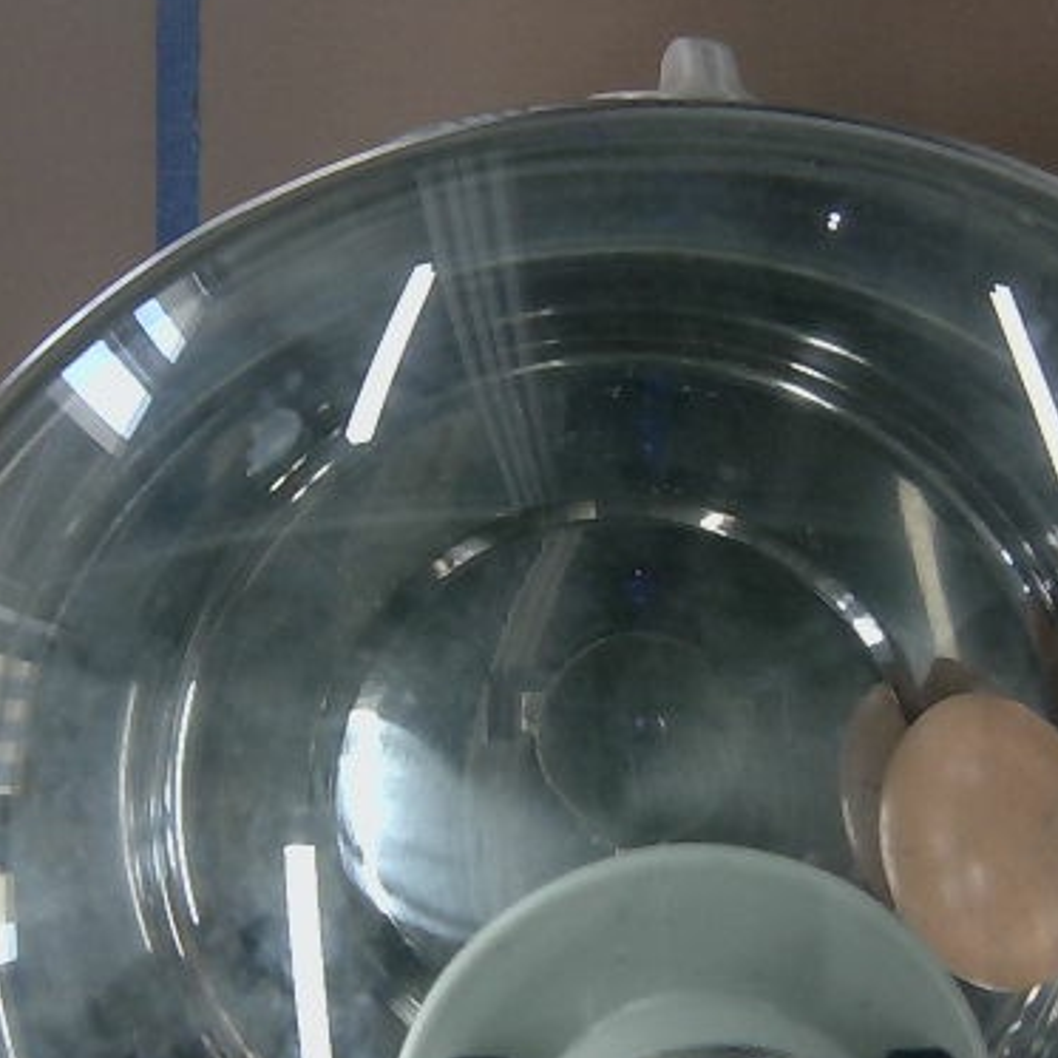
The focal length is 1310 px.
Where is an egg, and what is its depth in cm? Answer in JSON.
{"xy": [994, 835], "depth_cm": 24.6}
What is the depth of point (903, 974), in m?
0.151
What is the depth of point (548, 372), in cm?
22.0
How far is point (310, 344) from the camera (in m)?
0.198
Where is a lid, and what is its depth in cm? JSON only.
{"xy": [534, 506], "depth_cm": 25.0}
